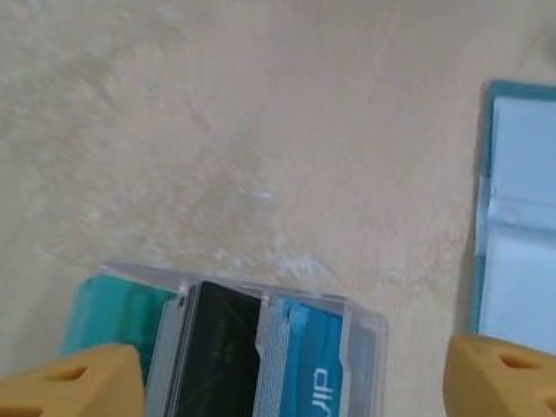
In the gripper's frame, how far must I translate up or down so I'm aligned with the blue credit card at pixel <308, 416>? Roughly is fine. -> Down: 4 in.
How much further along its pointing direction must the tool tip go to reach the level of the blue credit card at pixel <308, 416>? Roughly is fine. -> About 3 in.
